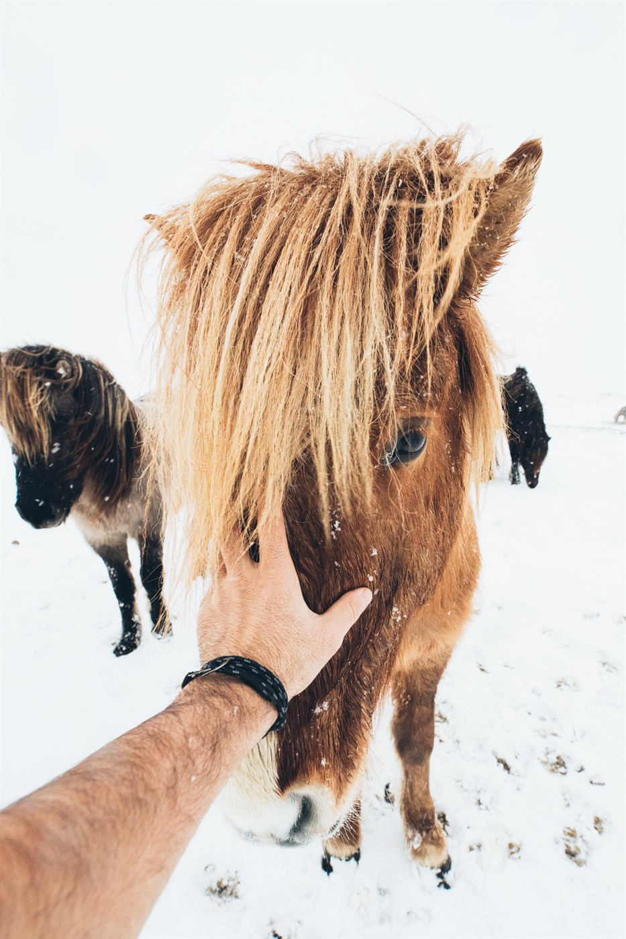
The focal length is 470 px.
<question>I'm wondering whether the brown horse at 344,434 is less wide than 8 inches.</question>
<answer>no</answer>
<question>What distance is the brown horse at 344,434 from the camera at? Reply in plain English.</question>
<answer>Depth: 19.6 inches.</answer>
